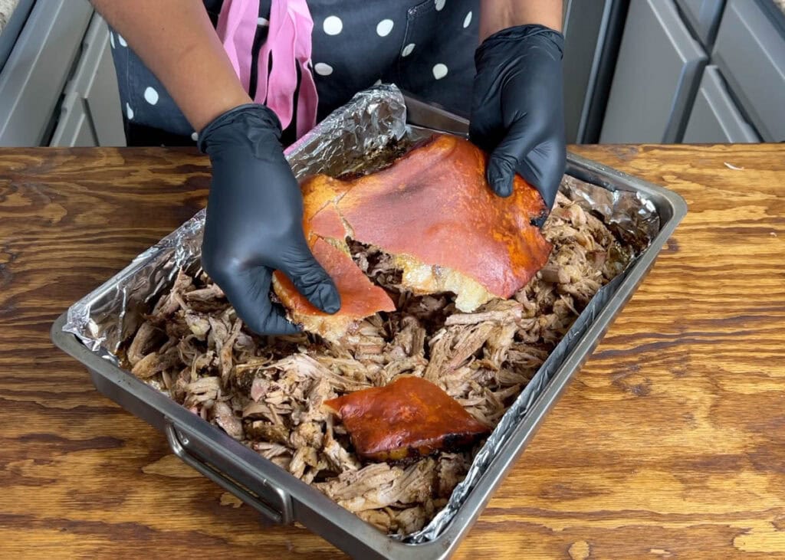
(1) Distance of the black nitrile glove at column 257, row 220 from the lens, in mm? Number only.
Solution: 845
(2) Distance of the roasted pork skin piece at column 422, row 231 from the lens, in mm? Number only.
Solution: 908
(3) Distance of the surface at column 188, row 27 from the lens, in mm? Number only.
Solution: 904
(4) Distance of the roasting pan handle from the lens, in mm? Number only.
Solution: 824
